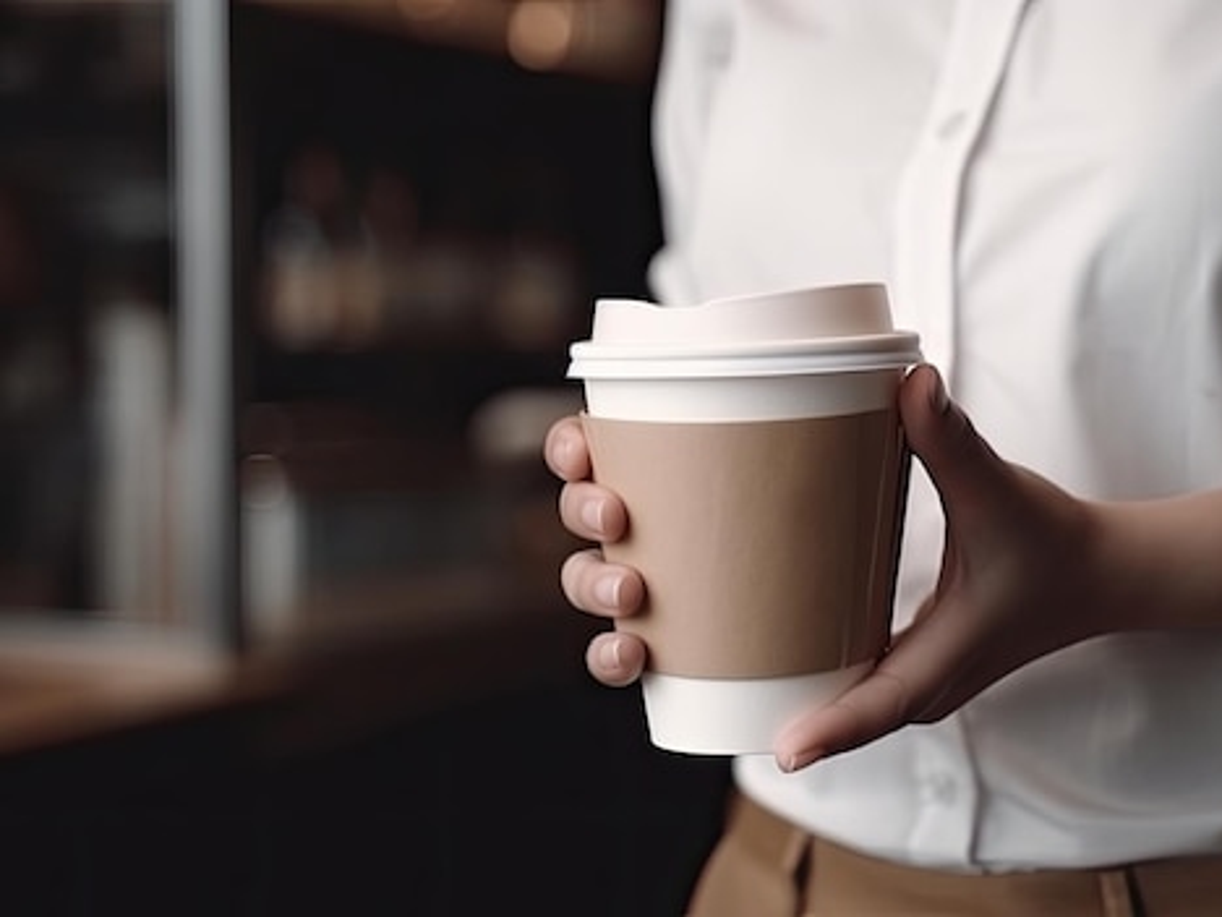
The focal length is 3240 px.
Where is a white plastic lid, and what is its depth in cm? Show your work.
Location: (745, 335)
Endpoints: (570, 348), (917, 335)
Size in pixels = sqrt((917 - 570)^2 + (348 - 335)^2) = 347 px
Real size ≈ 8.8 cm
Depth = focal length * real size / size in pixels = 3240 * 8.8 / 347 = 82.2 cm
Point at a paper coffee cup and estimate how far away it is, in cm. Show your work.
Location: (753, 500)
Endpoints: (753, 296), (753, 751)
Size in pixels = 751 - 296 = 455 px
Real size ≈ 11.7 cm
Depth = focal length * real size / size in pixels = 3240 * 11.7 / 455 = 83.3 cm
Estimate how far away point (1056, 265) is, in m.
0.961
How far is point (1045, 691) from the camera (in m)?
0.983
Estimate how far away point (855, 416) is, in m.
0.823
